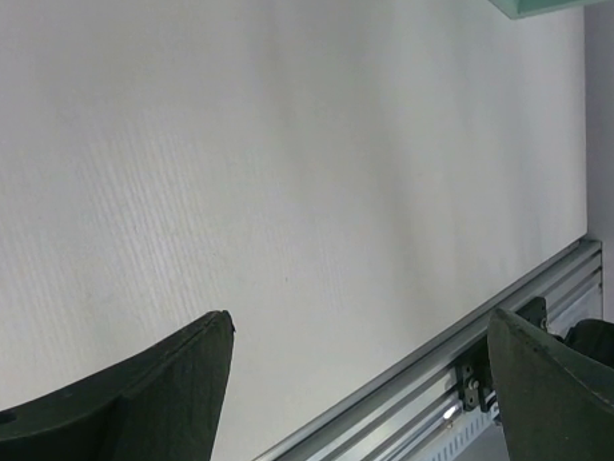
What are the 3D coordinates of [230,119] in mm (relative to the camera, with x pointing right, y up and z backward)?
(-51, 74, -360)

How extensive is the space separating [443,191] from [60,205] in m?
0.353

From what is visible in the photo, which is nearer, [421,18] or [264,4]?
[264,4]

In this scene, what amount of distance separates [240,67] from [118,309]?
0.176 metres

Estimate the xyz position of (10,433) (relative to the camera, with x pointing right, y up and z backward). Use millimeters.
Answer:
(-37, -25, -67)

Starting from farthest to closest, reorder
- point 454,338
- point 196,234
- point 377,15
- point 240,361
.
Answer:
point 454,338 → point 377,15 → point 240,361 → point 196,234

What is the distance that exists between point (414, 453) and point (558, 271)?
356 millimetres

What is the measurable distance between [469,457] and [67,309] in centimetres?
50.0

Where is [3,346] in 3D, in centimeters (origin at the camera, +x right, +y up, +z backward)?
(-15.9, -6.1, -28.5)

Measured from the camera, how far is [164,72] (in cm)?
32.8

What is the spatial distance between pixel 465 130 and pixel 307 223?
228 mm

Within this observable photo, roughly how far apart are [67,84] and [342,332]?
0.899ft

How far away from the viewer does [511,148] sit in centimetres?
60.0

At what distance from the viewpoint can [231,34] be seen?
355 millimetres

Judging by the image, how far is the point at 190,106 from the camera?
0.341m

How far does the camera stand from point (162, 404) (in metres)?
0.100

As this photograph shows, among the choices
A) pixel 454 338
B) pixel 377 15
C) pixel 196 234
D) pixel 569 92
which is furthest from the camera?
pixel 569 92

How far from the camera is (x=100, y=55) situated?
0.305m

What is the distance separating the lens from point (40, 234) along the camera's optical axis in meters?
0.293

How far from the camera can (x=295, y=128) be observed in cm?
39.4

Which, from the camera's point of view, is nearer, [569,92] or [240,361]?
[240,361]

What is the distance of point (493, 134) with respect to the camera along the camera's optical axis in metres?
0.571

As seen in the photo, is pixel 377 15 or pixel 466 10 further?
pixel 466 10
